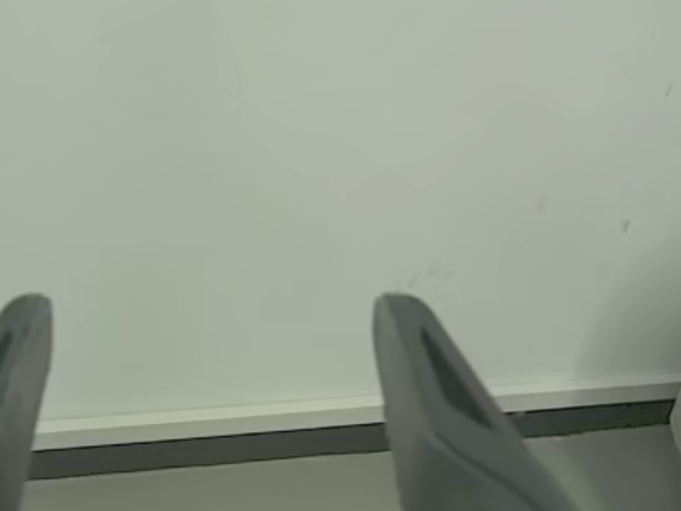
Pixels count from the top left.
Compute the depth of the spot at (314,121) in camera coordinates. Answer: ~0.622 m
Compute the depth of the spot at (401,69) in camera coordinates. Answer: ~0.621 m
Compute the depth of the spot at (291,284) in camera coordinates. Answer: ~0.690 m
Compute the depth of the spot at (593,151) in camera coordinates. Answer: ~0.708 m
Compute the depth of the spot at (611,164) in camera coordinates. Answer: ~0.720 m
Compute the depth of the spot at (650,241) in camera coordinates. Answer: ~0.775 m
